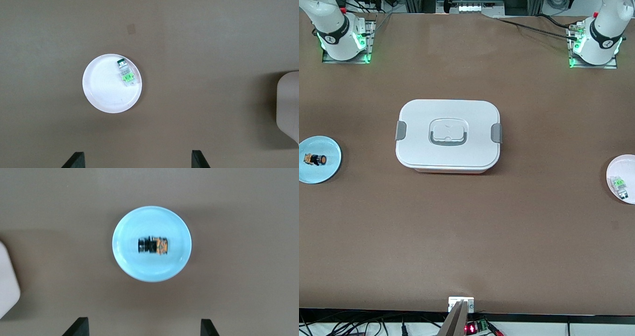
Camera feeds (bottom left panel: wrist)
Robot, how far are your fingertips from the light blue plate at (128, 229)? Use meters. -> 0.32 meters
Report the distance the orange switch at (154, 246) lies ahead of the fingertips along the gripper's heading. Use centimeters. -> 28 centimeters
